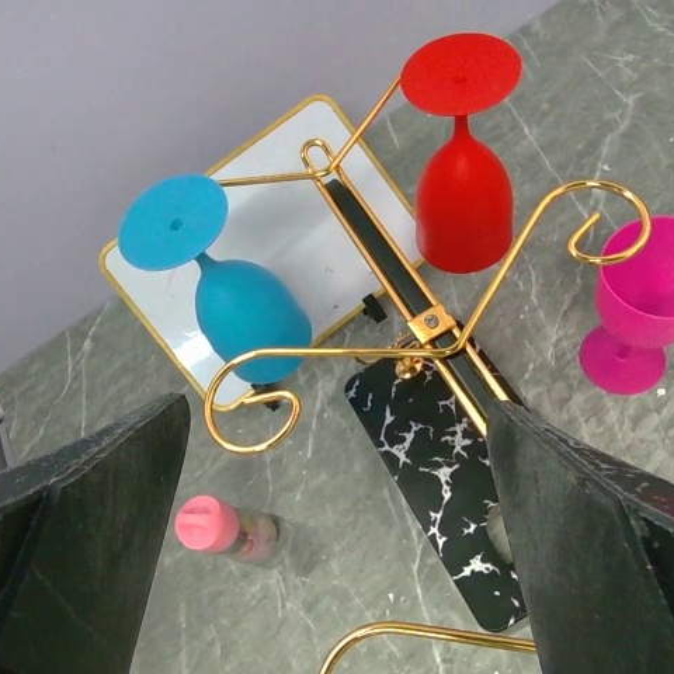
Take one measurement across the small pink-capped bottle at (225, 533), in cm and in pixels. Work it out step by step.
True span ≈ 3.7 cm
Endpoints: (221, 552), (232, 505)
Span in pixels = √((232 - 221)² + (552 - 505)²) = 48 px
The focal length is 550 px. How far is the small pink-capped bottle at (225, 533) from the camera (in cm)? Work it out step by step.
Depth = focal length × true span / span in pixels = 550 × 3.7 / 48 = 42.4 cm
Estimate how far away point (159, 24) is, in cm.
50.9
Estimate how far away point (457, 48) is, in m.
0.355
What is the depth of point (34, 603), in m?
0.078
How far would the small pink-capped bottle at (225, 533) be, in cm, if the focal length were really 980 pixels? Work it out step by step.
Depth = focal length × true span / span in pixels = 980 × 3.7 / 48 = 75.5 cm
